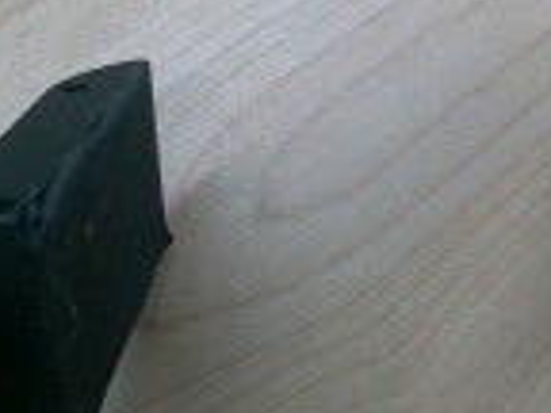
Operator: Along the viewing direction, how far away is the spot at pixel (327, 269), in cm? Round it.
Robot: 10 centimetres.
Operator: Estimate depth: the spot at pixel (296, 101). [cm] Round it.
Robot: 11 centimetres.
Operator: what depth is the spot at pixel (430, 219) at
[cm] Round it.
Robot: 10 centimetres.
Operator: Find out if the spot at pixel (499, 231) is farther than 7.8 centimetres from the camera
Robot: Yes.
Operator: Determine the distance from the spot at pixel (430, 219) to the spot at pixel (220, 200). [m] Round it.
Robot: 0.03 metres.
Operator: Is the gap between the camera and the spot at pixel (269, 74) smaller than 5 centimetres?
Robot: No.
